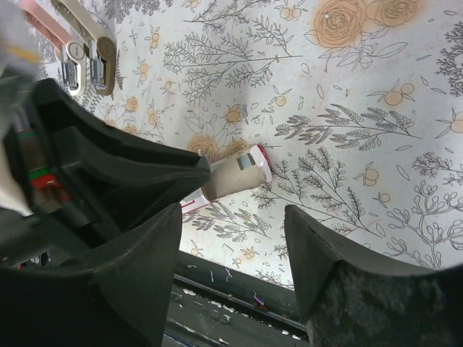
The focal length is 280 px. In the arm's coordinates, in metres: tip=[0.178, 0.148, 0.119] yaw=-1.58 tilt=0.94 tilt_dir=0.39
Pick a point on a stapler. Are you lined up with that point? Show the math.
Stapler: pixel (102, 47)
Spot straight below the gripper: (295, 193)
Gap right in the image ≈ -0.224 m
Gap up in the image ≈ 0.164 m
Image right, in the arm's axes = (cos(yaw), sin(yaw)) = (cos(-1.58), sin(-1.58)) = (-0.009, -1.000)
Image up, in the arm's axes = (-sin(yaw), cos(yaw)) = (1.000, -0.009)
Move = gap right × image right + gap up × image up = -0.224 × (-0.009, -1.000) + 0.164 × (1.000, -0.009) = (0.166, 0.223) m
Target = tip + move = (0.178, 0.148) + (0.166, 0.223) = (0.344, 0.371) m
Distance to move = √(0.166² + 0.223²) = 0.278 m
Lined up (within 0.02 m)? 0.278 ≥ 0.02, so no
